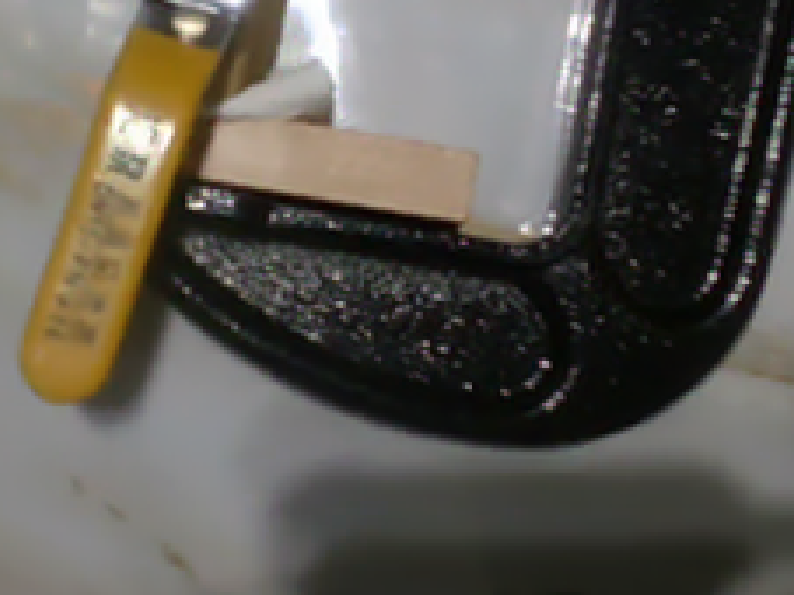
Question: From the image, estimate how long the yellow lever handle at x=120, y=218 really is. Report lengths in cm. Round it.
Answer: Judging from the image, the yellow lever handle at x=120, y=218 is about 7 cm long.

Question: Verify: width of the yellow lever handle at x=120, y=218 > 4 cm?
Answer: no

Question: how far away is the black C-clamp at x=722, y=54 from the camera in this shot
Report lengths in cm. Round it.
Answer: The photo places the black C-clamp at x=722, y=54 at a depth of 33 cm.

Question: Camera-to-yellow lever handle at x=120, y=218 range, in cm? Round it.
Answer: The yellow lever handle at x=120, y=218 lies at roughly 28 cm from the camera.

